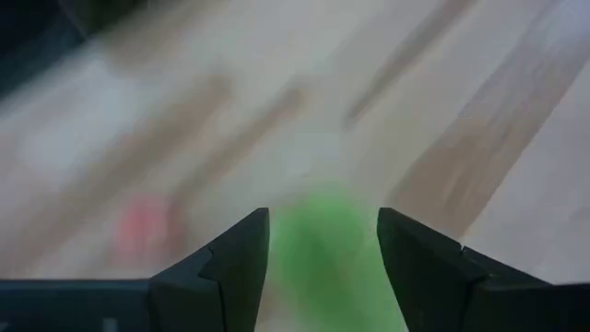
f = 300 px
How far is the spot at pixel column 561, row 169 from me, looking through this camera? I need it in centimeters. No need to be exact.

About 19 cm from the camera.

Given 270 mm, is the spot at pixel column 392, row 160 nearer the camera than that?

yes

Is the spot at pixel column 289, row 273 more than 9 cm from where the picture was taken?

yes

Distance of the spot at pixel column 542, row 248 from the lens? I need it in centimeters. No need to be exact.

Approximately 17 cm.

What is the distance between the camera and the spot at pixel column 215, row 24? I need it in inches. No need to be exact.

Depth: 8 in.

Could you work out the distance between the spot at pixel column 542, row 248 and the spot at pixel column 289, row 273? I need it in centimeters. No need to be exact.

It's about 15 cm.

